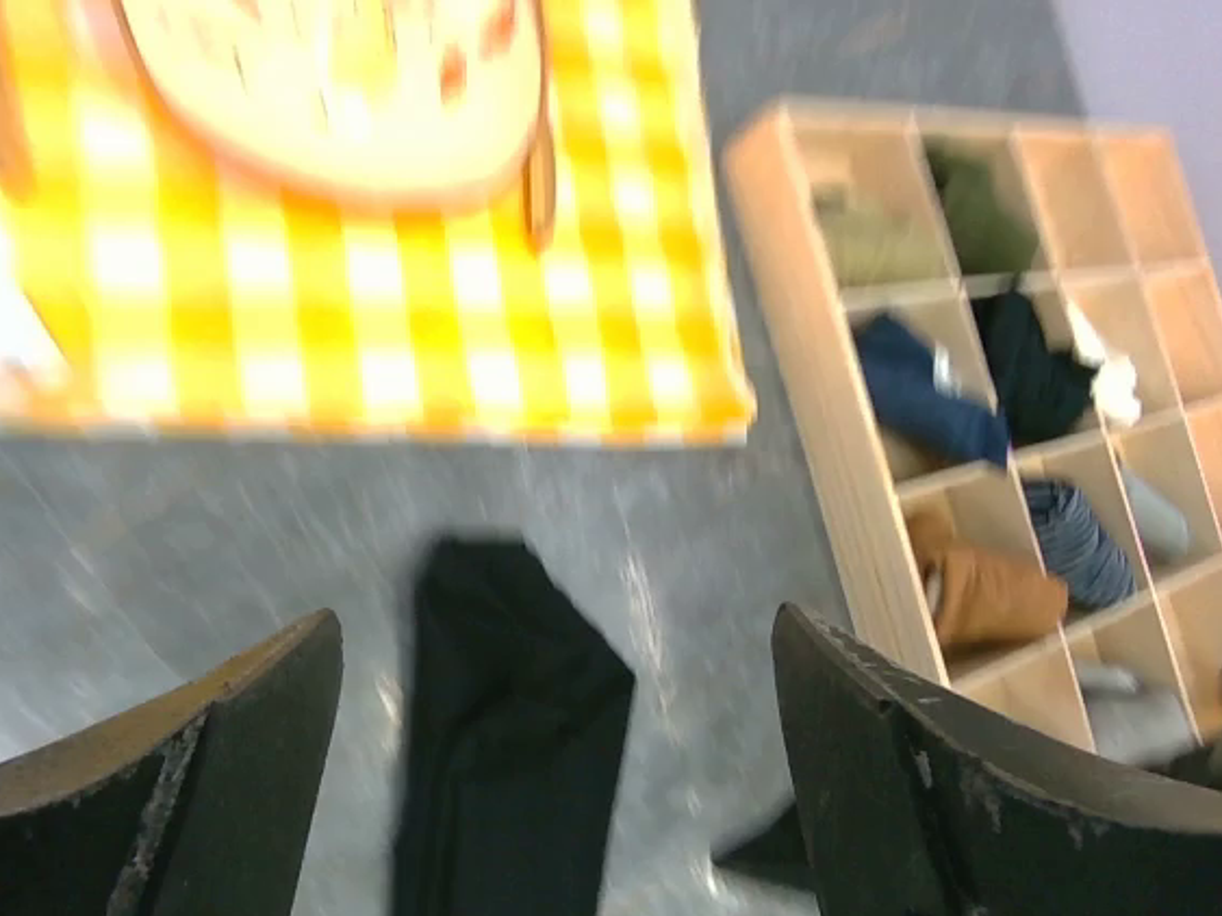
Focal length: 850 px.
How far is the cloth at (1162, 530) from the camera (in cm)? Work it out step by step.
True span ≈ 6.4 cm
Opposite edges: (1143, 480), (1175, 561)
Span in the image = sqrt((1175 - 1143)^2 + (561 - 480)^2) = 87 px
Distance from the camera = focal length * true span / span in the image = 850 * 6.4 / 87 = 62.5 cm
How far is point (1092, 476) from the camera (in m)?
0.556
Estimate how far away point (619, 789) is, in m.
0.399
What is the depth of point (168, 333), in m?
0.333
